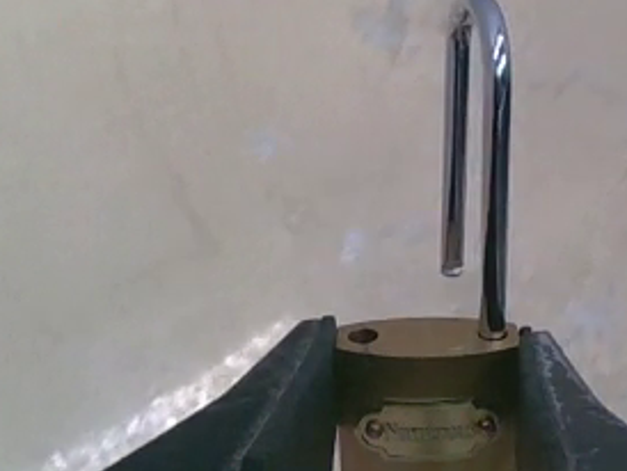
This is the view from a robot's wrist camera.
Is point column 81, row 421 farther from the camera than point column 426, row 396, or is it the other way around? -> Point column 81, row 421.
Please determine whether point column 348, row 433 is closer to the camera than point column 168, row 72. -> Yes.
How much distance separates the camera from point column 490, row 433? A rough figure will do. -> Approximately 133mm.
